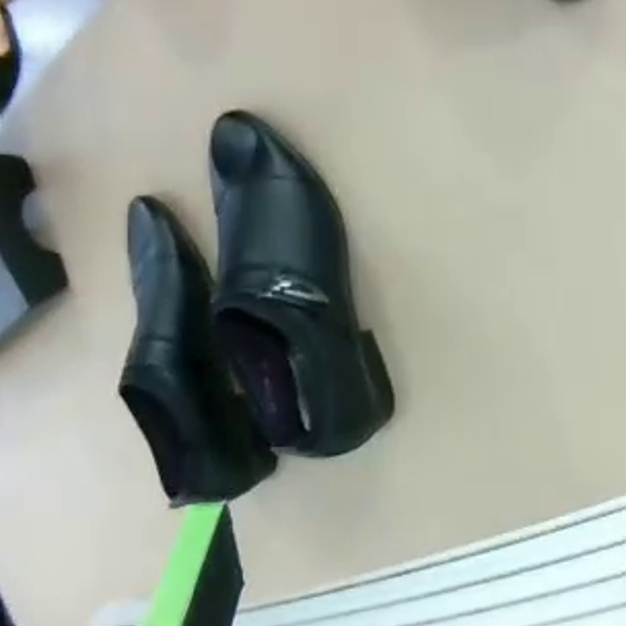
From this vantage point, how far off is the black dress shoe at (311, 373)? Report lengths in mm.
The camera is 490 mm from the black dress shoe at (311, 373).
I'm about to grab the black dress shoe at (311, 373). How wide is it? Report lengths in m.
0.102 m
